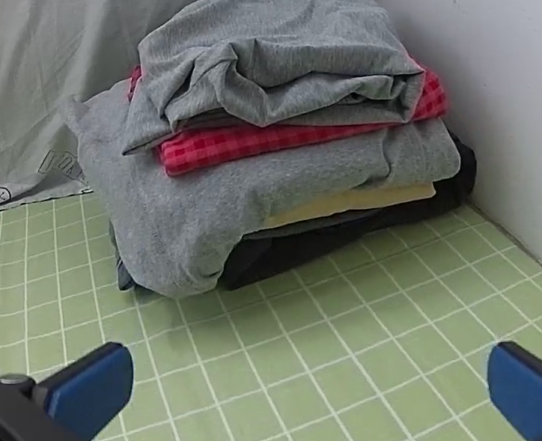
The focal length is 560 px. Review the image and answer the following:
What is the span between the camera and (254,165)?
1.384 ft

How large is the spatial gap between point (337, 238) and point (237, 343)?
0.481 ft

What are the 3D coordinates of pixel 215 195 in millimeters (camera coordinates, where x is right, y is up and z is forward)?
(-41, 18, 416)

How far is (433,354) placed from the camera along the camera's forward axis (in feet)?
1.450

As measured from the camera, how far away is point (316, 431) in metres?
0.396

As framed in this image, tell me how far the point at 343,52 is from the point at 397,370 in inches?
10.20

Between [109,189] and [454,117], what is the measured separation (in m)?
0.363

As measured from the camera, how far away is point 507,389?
0.366ft

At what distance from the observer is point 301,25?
51.5cm

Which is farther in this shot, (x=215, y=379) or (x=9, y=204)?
(x=9, y=204)

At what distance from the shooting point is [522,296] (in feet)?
1.578

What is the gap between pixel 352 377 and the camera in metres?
0.433

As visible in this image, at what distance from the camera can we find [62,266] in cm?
59.6

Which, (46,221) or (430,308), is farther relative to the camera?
(46,221)

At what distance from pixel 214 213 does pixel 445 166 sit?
21.0 centimetres

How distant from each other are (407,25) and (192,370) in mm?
439

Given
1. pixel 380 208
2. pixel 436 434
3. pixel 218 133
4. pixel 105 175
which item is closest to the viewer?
pixel 436 434

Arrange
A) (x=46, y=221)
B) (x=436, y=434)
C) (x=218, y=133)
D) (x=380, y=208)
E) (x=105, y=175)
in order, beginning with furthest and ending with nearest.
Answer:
(x=46, y=221) > (x=380, y=208) > (x=105, y=175) > (x=218, y=133) > (x=436, y=434)

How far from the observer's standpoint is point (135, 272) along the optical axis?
1.471ft

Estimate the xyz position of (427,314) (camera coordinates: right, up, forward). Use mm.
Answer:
(139, -84, 480)

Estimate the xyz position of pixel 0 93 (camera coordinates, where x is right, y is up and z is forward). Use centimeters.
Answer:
(-34.9, 15.9, 64.2)

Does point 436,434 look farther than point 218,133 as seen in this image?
No

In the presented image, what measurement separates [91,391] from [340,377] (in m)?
0.354
